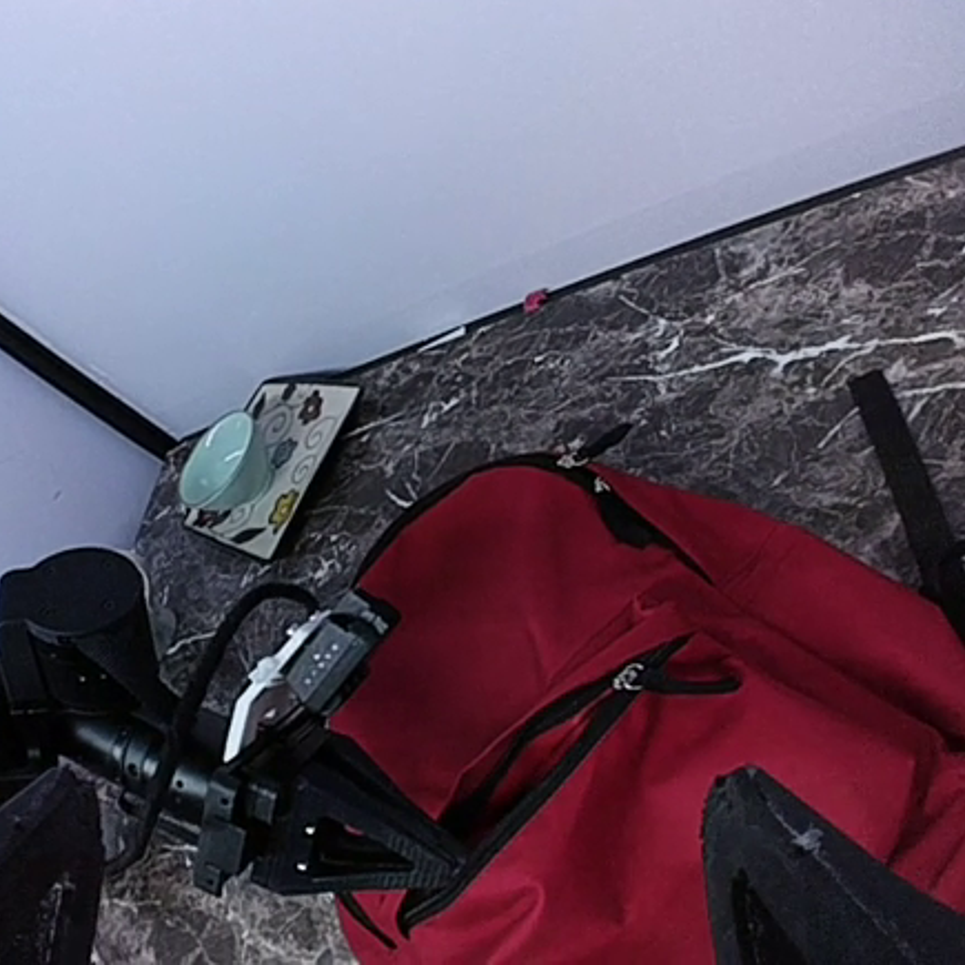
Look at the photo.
The distance from the gripper fingertips to the red fabric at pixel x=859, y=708 is what? Roughly is fine. 28 centimeters
How far is the black strap at pixel x=963, y=575 from my fingertips? Roughly is fine. 39 centimeters
